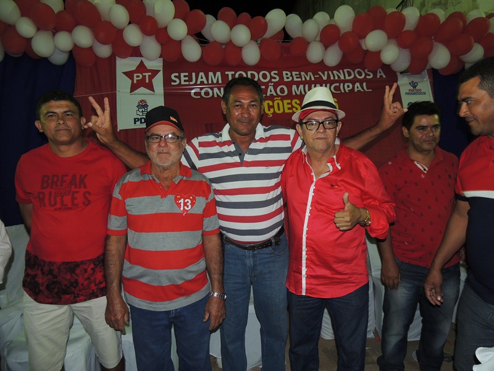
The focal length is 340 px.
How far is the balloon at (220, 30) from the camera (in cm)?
253.0
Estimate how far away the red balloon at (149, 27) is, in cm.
252.0
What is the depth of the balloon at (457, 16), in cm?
265.0
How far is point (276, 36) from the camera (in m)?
2.575
